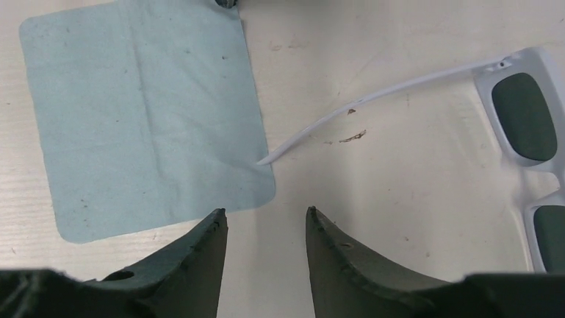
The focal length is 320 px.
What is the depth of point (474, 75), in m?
0.196
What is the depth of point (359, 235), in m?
0.194
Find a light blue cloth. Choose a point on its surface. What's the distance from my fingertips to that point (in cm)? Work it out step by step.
Where the fingertips would meet: pixel (265, 217), depth ≈ 14.9 cm
Light blue cloth: pixel (153, 143), depth ≈ 19.2 cm
Ahead = object depth − fingertip depth = 19.2 − 14.9 = 4.3 cm
Right of the fingertips ≈ -6.8 cm
Down from the fingertips ≈ -4.0 cm
Total distance = √(ahead² + right² + down²) = √(4.3² + (-6.8)² + (-4.0)²) = 9.0 cm
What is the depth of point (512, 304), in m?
0.031
